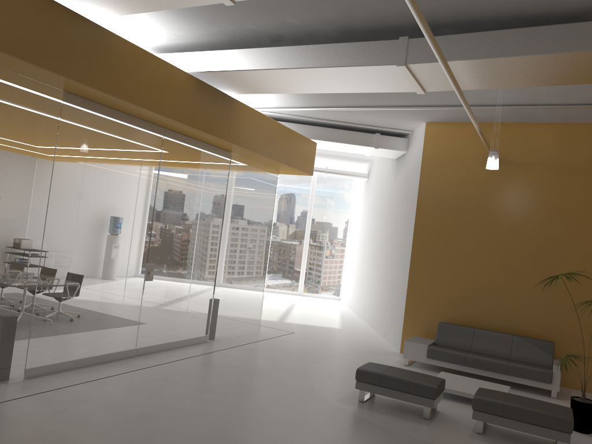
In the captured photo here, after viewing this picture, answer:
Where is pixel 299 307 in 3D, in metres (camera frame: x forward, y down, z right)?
(14.66, 2.46, 0.09)

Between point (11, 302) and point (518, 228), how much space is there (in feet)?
26.0

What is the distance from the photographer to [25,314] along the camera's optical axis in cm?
568

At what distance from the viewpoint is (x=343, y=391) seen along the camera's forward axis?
6771mm

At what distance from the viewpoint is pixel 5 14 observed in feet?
15.3

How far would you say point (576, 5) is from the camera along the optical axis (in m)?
4.98

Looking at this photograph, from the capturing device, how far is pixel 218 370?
7.05 metres

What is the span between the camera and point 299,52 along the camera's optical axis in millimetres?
6369

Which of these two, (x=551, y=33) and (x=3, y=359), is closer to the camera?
(x=551, y=33)

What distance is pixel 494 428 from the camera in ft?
19.8

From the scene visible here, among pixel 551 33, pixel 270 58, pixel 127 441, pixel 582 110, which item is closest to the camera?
pixel 127 441

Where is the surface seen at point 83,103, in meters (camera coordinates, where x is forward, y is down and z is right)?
(6.10, -1.41, -2.53)

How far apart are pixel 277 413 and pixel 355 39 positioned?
4.57m

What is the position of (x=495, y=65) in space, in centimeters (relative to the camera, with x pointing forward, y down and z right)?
(552, -168, 215)

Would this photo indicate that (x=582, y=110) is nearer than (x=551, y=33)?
No

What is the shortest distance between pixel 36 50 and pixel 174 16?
1.97 m

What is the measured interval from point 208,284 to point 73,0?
480cm

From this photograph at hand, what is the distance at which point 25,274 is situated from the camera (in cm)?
563

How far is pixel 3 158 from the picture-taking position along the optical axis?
17.4 feet

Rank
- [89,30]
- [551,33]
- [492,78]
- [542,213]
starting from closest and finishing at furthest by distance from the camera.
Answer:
[551,33] → [89,30] → [492,78] → [542,213]

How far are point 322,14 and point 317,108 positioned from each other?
13.2ft

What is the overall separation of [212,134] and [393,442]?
15.7 feet

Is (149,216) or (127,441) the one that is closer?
(127,441)
